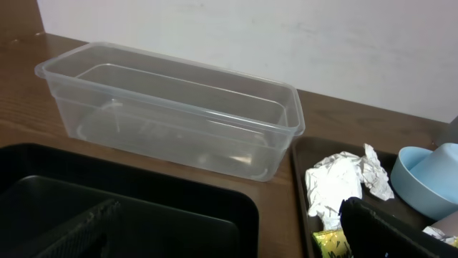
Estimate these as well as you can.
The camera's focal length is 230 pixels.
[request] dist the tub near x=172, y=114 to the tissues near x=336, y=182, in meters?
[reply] about 0.220 meters
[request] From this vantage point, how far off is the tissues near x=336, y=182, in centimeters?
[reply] about 29.5 centimeters
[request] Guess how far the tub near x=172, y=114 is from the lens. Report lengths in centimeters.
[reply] about 26.1 centimeters
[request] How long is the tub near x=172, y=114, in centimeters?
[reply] about 28.4 centimeters
